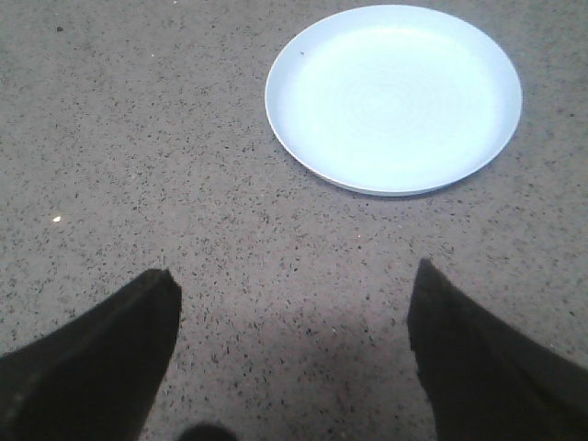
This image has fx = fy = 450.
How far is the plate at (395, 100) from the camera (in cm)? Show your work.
Real size ≈ 18.0 cm
Opposite edges: (265, 100), (521, 100)
Size in the image = 521 - 265 = 256 px
Depth = focal length * real size / size in the image = 450 * 18.0 / 256 = 31.6 cm
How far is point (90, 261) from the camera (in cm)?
30.2
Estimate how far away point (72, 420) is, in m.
0.071
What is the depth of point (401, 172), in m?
0.313
